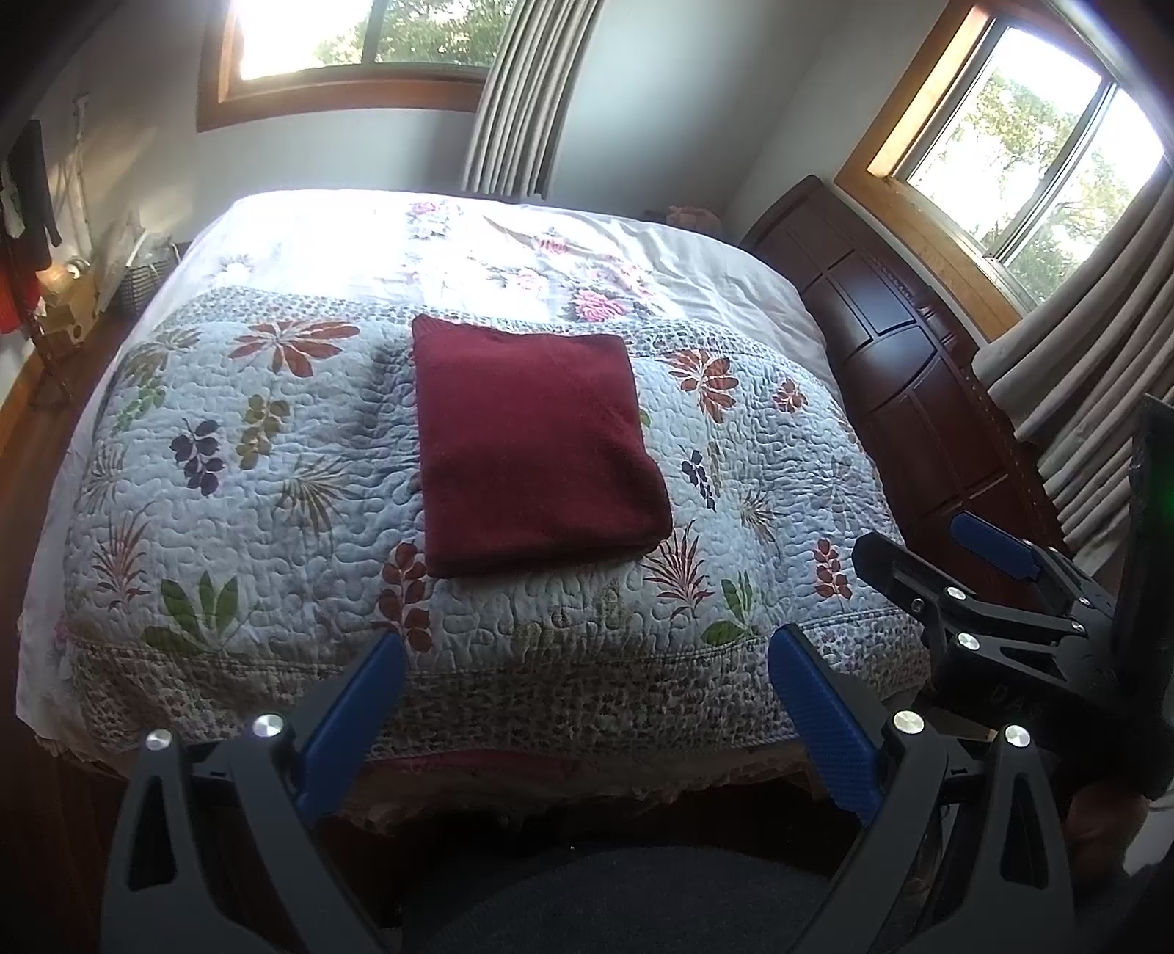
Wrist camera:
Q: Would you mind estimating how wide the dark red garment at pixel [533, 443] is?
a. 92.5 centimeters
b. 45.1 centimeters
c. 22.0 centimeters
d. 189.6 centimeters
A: c.
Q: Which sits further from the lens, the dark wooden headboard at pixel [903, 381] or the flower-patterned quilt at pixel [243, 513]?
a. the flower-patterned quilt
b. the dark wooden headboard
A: b.
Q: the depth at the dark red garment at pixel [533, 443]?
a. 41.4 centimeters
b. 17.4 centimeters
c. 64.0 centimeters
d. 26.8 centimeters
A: a.
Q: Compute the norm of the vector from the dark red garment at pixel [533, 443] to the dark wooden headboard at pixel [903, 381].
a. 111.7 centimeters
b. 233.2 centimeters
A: a.
